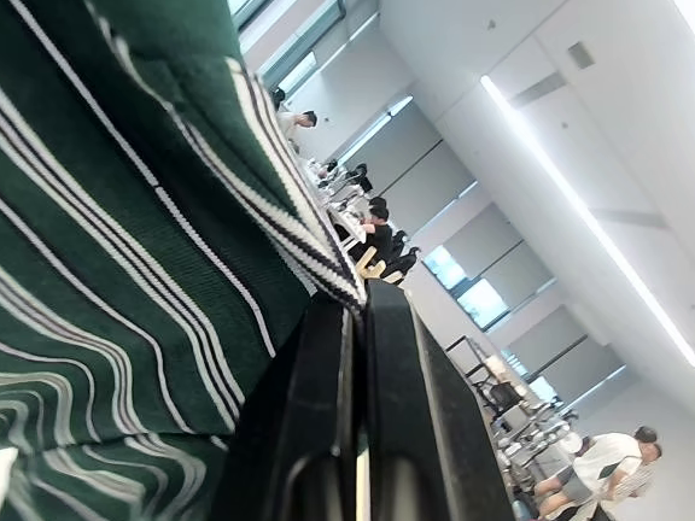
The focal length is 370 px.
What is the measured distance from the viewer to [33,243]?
9.9 cm

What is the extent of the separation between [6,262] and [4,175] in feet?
0.086

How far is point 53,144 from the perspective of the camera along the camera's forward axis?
0.086 meters

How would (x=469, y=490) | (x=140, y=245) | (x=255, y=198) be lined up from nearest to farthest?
(x=469, y=490), (x=255, y=198), (x=140, y=245)

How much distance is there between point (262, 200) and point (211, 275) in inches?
1.47

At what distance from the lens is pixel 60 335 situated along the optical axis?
113mm

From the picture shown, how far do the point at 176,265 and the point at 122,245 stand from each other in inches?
0.58

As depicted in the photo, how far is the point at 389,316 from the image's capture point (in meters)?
0.070

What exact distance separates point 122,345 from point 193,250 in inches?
1.84

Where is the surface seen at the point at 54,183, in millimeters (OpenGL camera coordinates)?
(-71, 19, -91)

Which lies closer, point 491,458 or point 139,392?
point 491,458

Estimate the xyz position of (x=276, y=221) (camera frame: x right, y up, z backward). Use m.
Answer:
(-0.014, 0.008, -0.075)

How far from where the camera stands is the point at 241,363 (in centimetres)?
11.2

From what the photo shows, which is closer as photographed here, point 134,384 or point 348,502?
point 348,502

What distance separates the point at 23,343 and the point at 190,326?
5.4cm

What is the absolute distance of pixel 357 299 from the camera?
7.4 centimetres

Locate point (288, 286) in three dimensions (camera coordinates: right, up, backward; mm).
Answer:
(-16, -7, -101)

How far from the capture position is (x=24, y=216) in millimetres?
94

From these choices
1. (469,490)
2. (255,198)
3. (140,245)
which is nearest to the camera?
(469,490)

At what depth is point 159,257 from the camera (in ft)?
0.331

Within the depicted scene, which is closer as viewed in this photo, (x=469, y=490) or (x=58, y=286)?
(x=469, y=490)

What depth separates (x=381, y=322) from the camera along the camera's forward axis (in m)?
0.069
